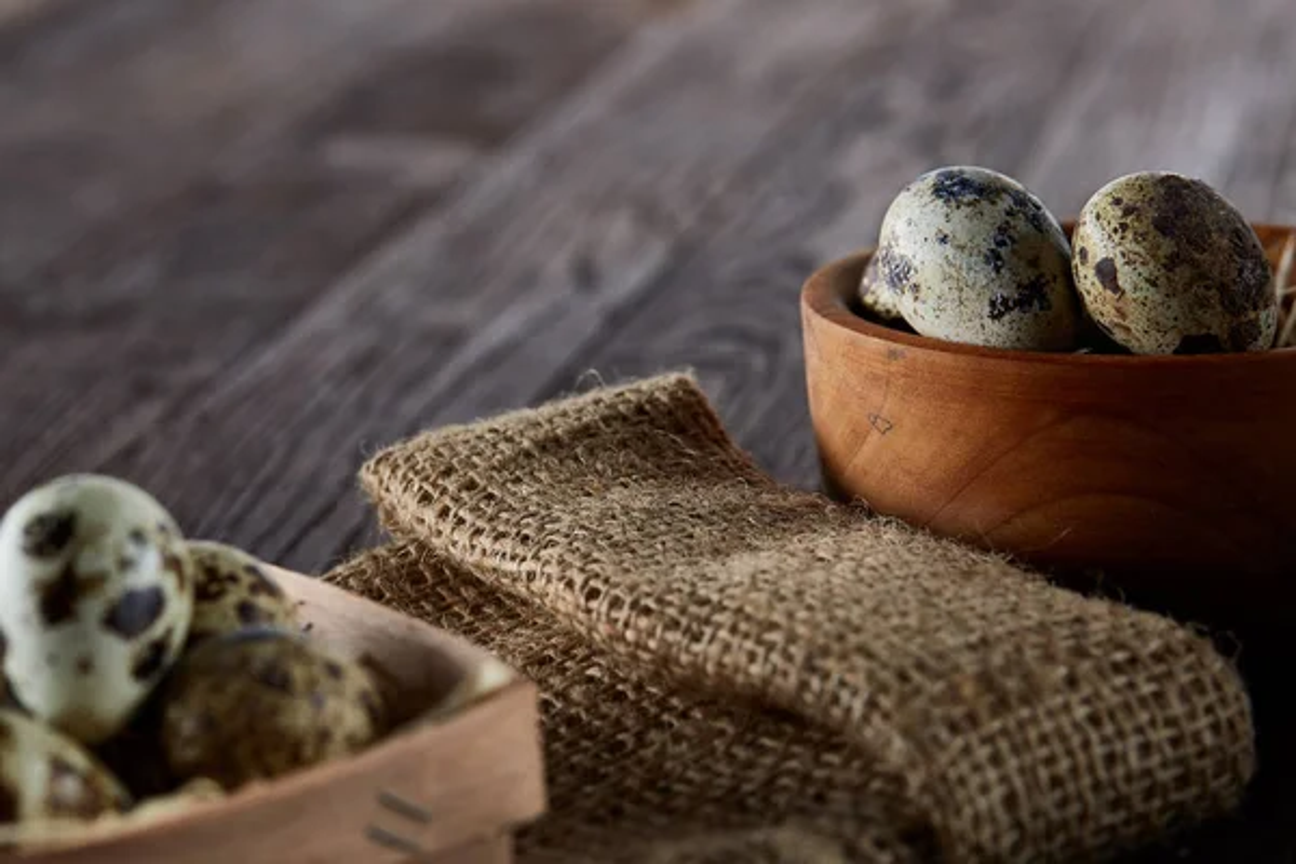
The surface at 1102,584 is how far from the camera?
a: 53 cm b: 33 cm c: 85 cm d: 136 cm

a

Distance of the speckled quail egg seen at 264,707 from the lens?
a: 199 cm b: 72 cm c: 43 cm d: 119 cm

c

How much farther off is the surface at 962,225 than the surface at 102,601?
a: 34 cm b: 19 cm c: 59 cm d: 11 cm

d

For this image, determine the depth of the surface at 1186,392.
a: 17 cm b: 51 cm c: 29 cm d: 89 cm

b

